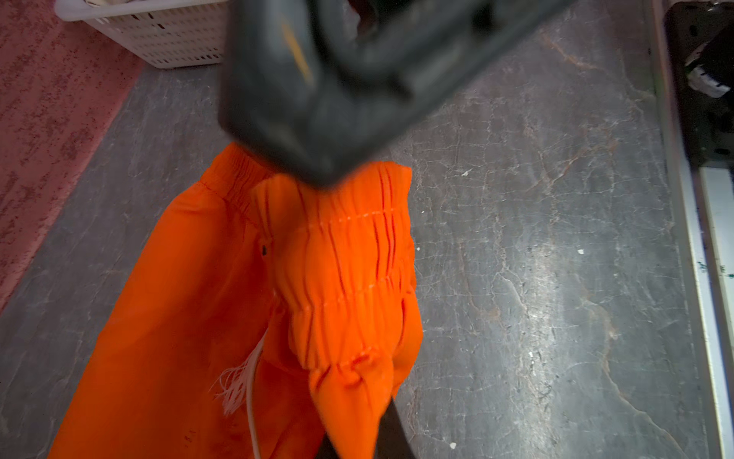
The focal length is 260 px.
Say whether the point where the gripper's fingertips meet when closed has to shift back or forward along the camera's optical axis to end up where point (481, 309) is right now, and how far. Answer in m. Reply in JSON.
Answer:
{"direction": "forward", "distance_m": 0.143}

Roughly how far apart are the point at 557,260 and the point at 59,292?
21.82 inches

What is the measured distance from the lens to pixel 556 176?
266 millimetres

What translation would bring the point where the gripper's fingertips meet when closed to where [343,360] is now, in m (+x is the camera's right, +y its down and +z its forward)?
(-0.005, -0.015, -0.018)

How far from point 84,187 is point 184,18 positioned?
0.258m

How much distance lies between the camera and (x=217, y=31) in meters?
0.325

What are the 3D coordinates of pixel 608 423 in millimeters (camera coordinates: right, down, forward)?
(188, 141, 199)

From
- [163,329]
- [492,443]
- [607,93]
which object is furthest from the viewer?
[607,93]

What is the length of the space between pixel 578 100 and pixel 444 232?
21.3cm

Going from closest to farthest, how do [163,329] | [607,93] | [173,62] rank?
[163,329] < [607,93] < [173,62]

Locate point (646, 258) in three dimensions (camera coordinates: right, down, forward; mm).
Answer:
(253, 26, 231)

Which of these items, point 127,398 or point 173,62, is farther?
point 173,62

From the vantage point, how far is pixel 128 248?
31.6 centimetres

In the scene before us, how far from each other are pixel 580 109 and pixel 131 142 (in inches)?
23.05

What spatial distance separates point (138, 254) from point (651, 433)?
0.516m

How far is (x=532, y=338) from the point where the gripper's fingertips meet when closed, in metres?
0.200

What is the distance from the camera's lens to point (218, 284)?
25.2cm

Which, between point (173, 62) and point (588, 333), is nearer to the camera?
point (588, 333)

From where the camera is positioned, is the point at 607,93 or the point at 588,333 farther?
the point at 607,93

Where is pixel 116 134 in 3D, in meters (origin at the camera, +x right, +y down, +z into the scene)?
(-0.370, -0.130, 0.384)

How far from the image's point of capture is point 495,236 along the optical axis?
0.840 feet

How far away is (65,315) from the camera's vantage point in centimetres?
30.0

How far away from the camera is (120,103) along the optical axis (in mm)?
405

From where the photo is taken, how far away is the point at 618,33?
0.310m

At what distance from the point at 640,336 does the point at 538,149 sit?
0.181m

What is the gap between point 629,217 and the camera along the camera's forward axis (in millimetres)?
243

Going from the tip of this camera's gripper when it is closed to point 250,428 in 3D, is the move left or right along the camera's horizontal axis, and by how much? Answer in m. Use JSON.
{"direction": "left", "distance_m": 0.094}
